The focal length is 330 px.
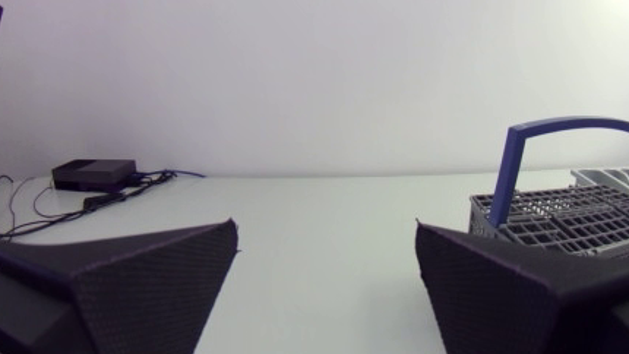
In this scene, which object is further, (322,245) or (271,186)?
(271,186)

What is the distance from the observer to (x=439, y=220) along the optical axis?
549mm

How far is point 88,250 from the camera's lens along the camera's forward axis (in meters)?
0.05

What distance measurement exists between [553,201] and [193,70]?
77.8 cm

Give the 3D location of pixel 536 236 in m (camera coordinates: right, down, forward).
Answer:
(0.184, 0.055, 0.231)

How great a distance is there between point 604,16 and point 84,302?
1.17 meters

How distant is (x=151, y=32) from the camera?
0.72 metres

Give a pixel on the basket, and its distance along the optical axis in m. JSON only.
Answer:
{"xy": [588, 215], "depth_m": 0.243}

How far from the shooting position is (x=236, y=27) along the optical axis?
0.71 m

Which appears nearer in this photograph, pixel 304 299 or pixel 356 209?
pixel 304 299

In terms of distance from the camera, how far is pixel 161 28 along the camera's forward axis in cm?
71.8

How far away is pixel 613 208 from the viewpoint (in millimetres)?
245

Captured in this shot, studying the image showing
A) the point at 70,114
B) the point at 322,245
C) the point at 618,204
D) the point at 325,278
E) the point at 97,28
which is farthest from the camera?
the point at 70,114

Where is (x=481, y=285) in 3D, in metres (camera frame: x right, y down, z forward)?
(0.035, 0.024, 0.062)

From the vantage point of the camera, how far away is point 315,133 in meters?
0.79

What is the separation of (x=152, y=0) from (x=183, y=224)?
57.7 cm

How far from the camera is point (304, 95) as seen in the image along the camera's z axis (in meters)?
0.76

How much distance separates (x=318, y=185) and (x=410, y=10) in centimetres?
46.0
